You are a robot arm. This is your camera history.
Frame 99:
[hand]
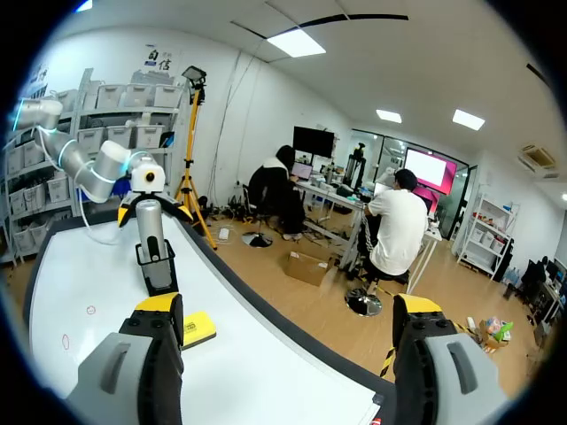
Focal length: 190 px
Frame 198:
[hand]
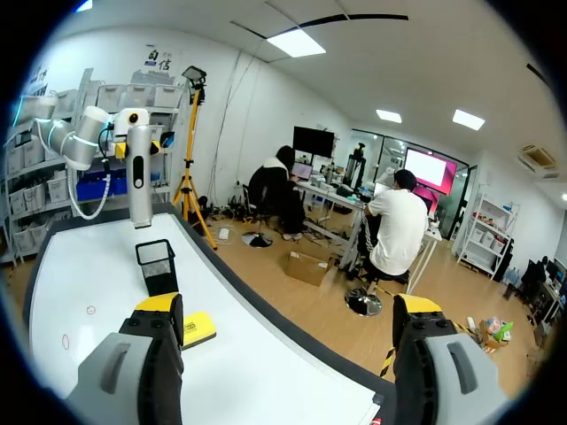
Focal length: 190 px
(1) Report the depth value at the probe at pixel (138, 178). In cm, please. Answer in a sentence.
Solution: The camera sees the probe at pixel (138, 178) at a depth of 24 cm.
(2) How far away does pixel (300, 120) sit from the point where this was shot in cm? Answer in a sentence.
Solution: In this image, the depth of pixel (300, 120) is roughly 365 cm.
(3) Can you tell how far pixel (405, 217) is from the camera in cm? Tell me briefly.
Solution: Looking through the camera, pixel (405, 217) is about 109 cm away.
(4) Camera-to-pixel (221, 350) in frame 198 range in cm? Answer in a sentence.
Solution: The distance from the camera to pixel (221, 350) in frame 198 is 24 cm.
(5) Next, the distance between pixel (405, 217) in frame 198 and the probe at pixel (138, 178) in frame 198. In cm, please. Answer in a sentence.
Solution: Measured point to point, pixel (405, 217) in frame 198 and the probe at pixel (138, 178) in frame 198 are 136 cm apart.
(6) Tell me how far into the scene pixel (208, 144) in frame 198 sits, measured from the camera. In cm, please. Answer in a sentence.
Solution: Measured from the camera, pixel (208, 144) in frame 198 is 244 cm away.
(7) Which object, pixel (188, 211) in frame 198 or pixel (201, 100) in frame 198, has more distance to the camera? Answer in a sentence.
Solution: When pixel (188, 211) in frame 198 and pixel (201, 100) in frame 198 are compared by camera distance, the farther is pixel (188, 211) in frame 198.
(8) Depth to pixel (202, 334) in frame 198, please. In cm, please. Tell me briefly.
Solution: The depth of pixel (202, 334) in frame 198 is 24 cm.
